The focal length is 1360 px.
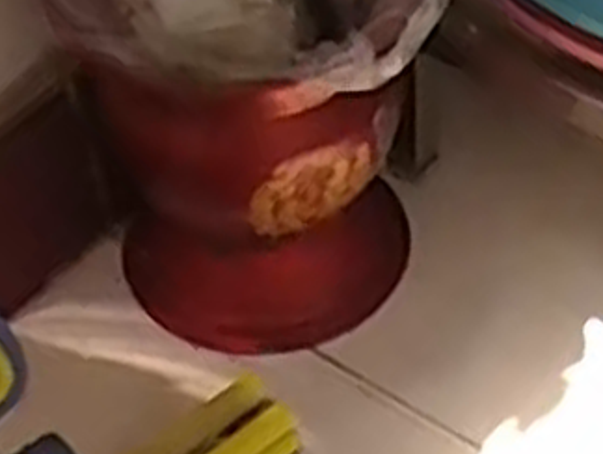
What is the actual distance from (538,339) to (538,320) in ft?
0.047

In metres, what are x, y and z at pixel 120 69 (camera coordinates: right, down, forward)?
(-0.096, -0.083, 0.722)

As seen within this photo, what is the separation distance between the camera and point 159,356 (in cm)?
86.7

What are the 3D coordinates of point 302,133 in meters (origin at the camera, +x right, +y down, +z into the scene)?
(0.001, -0.052, 0.756)

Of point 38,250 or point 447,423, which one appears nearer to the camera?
point 447,423

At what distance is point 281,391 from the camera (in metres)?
0.823

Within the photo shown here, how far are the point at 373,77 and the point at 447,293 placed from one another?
22.6 centimetres

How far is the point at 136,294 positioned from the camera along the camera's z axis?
90.3 centimetres

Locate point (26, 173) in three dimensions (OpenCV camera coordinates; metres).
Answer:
(-0.169, -0.033, 0.847)

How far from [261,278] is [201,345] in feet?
0.192

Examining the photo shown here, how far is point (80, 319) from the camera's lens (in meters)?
0.874

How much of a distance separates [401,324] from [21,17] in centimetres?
29.9

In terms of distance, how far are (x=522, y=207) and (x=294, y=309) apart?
0.173 m

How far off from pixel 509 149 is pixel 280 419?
311mm

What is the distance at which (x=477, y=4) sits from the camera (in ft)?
2.727

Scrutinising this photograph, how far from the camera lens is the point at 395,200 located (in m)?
0.919

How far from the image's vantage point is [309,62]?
695mm

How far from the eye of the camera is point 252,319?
2.929 feet

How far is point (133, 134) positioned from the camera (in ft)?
2.501
